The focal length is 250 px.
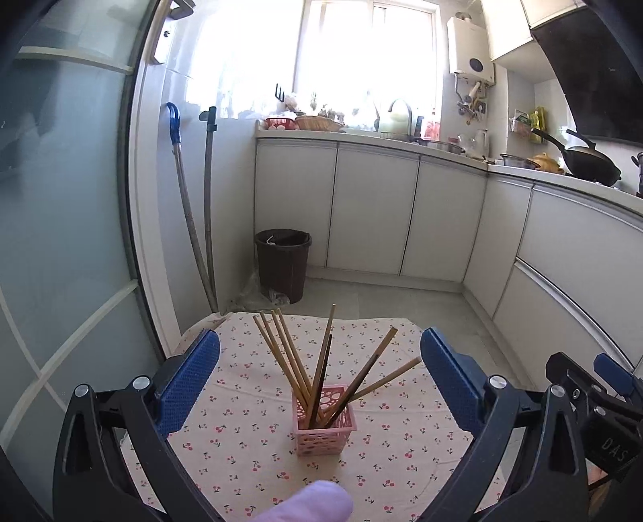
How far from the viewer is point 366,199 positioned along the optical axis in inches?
46.11

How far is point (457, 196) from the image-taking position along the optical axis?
1.11 m

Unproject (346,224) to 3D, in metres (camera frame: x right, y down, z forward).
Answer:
(0.125, -0.191, 1.230)

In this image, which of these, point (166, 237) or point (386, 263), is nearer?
point (166, 237)

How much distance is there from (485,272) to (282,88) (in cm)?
162.0

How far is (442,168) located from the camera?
1.07m

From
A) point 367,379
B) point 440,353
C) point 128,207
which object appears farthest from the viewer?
point 367,379

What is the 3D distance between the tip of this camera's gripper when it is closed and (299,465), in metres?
0.30

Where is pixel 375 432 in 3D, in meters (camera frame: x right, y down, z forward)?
(0.090, 0.282, 0.332)

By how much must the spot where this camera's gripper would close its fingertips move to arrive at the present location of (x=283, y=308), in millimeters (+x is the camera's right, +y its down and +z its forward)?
(-162, 162, 894)

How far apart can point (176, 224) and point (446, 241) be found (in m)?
1.23

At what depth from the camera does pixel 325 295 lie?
124.1 cm

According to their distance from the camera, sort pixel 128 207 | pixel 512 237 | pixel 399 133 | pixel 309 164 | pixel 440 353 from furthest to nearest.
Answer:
pixel 399 133 > pixel 309 164 > pixel 512 237 > pixel 128 207 > pixel 440 353

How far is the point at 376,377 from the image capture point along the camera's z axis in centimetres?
44.3

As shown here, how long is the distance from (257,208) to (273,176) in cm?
18.8

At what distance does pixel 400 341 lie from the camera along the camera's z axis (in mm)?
546

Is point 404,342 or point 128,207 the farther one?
point 404,342

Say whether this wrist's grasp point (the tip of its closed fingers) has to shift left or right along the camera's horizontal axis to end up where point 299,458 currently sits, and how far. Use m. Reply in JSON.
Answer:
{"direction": "left", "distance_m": 0.033}

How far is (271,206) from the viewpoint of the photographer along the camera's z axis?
48.37 inches

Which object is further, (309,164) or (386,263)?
(386,263)

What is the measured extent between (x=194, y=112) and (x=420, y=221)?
110.1 centimetres

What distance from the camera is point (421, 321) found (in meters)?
1.08

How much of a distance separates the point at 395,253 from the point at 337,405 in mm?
1078

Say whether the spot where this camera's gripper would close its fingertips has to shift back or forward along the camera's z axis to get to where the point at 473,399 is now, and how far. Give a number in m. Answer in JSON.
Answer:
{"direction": "back", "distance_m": 0.071}

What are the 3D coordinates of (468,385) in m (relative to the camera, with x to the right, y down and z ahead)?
(0.049, 0.041, 0.065)

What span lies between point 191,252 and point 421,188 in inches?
41.19

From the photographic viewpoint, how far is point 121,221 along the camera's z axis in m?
0.31
